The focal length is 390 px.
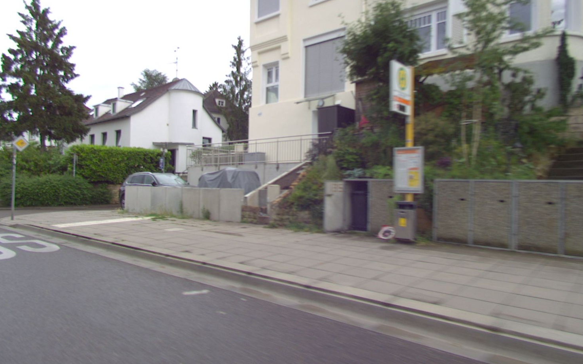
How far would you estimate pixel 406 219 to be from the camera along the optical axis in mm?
7568

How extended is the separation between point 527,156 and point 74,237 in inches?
419

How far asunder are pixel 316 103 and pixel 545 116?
8.25m

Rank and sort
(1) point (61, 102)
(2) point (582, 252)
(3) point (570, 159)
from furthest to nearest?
1. (1) point (61, 102)
2. (3) point (570, 159)
3. (2) point (582, 252)

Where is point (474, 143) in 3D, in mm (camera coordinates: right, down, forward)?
(4327, -899, 9510)

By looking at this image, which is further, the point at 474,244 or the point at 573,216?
the point at 474,244

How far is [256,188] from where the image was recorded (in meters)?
13.6

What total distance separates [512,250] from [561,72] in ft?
21.5

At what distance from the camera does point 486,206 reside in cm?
736

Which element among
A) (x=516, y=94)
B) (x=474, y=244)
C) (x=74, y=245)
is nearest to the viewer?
(x=474, y=244)

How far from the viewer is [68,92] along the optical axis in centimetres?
2826

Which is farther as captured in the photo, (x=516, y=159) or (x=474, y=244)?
(x=516, y=159)

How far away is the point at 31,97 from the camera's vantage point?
25.4 meters

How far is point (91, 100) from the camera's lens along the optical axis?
29662 mm

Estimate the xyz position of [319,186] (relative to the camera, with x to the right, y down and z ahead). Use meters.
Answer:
(0.76, 0.10, 10.66)

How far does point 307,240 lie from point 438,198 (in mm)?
2941

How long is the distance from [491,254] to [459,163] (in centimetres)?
268

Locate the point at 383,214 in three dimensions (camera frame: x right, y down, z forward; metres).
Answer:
(1.99, 0.69, 8.58)

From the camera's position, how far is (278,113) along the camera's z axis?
57.0ft

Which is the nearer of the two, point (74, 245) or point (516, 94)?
point (74, 245)

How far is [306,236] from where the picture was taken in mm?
9150

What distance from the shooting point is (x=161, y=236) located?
934 centimetres

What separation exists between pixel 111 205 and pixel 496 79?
2252cm
